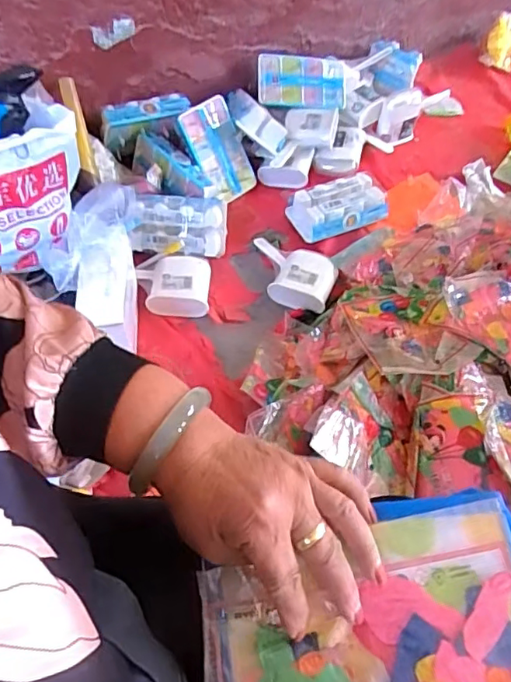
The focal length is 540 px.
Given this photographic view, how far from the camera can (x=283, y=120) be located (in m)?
1.120

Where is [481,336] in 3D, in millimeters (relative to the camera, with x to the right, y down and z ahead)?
(351, -7, 836)

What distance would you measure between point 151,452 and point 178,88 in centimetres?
97.9

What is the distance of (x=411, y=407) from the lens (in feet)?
2.636

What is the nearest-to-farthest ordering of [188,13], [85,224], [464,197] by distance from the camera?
[85,224] → [188,13] → [464,197]

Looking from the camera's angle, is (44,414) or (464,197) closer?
(44,414)

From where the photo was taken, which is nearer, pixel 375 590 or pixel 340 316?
pixel 375 590

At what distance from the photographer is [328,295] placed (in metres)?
0.971

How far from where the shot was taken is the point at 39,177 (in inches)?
29.66

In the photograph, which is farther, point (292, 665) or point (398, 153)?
point (398, 153)

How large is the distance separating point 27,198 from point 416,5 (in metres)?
1.028

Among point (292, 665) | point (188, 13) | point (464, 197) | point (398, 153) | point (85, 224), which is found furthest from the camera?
point (398, 153)

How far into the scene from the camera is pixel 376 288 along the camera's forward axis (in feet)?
3.130

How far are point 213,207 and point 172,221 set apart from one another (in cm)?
8.0

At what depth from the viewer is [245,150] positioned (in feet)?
3.543

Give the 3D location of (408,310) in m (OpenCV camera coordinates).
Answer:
(0.256, -0.051, 0.902)

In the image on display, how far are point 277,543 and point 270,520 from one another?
13mm

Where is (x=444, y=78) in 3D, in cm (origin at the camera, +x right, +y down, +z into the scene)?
(47.9, -66.5, 136.9)

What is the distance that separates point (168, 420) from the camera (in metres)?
0.321

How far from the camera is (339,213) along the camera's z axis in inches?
40.30

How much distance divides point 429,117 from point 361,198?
0.384 m

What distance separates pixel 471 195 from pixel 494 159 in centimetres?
22.2

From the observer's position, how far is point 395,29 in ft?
4.186
